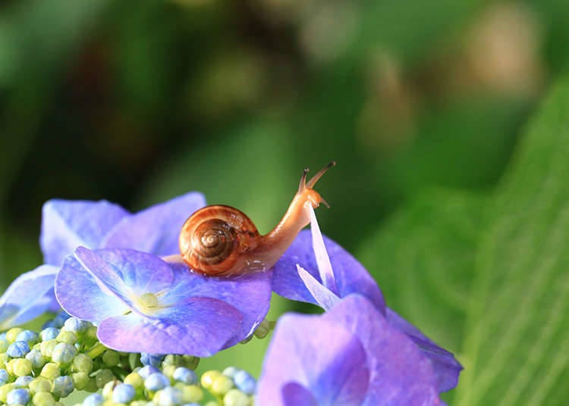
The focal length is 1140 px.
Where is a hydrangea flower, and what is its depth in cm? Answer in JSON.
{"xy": [160, 303], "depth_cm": 21.3}
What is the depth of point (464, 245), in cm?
30.8
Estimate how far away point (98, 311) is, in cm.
20.6
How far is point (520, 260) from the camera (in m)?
0.273
